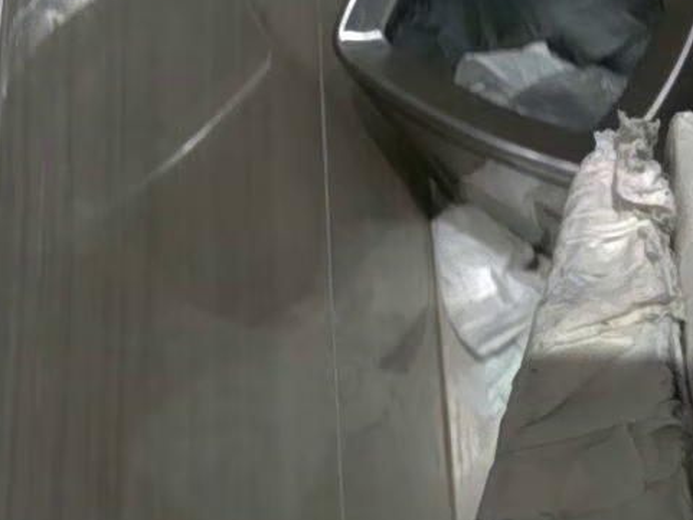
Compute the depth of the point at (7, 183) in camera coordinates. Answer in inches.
13.1 in.
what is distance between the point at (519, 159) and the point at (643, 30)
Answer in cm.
15.4 cm.
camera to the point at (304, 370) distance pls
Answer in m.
0.566 m.
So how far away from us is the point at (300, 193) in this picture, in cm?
60.1 cm.
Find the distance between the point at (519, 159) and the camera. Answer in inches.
23.2 in.
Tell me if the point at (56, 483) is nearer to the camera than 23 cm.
No.
